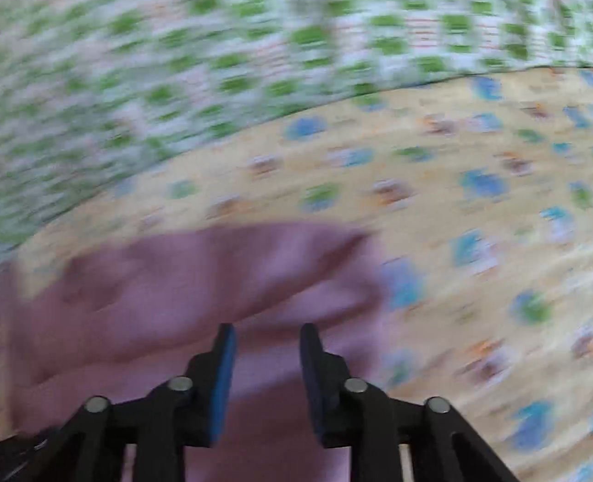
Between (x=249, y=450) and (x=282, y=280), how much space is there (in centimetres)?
11.5

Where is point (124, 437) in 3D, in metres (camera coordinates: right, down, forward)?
(-0.048, 0.056, 0.055)

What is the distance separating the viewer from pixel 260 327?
17.2cm

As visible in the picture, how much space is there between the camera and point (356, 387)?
7.4 centimetres

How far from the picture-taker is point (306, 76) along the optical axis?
251mm

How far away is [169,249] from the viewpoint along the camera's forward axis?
0.23 metres

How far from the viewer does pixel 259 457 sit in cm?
13.6

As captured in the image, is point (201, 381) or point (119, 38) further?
point (119, 38)

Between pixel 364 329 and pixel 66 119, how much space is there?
384 millimetres

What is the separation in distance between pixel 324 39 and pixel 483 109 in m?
0.17

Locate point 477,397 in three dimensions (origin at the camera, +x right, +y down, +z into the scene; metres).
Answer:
(0.113, 0.091, 0.126)

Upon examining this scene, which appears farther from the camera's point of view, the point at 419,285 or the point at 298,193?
the point at 298,193

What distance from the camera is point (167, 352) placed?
0.603 ft

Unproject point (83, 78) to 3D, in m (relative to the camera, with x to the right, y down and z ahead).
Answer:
(-0.222, -0.184, 0.203)

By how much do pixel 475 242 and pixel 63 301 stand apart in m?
0.41

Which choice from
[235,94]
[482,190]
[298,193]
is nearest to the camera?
[482,190]

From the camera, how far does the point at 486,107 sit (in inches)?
8.27

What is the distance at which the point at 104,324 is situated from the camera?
0.21 metres

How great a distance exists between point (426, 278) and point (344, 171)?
107 millimetres

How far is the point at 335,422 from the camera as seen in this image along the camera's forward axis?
0.07 metres

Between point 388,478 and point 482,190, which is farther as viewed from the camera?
point 482,190

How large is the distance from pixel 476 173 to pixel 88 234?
1.442ft

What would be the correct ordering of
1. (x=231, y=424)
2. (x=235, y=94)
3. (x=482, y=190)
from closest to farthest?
(x=231, y=424) → (x=482, y=190) → (x=235, y=94)
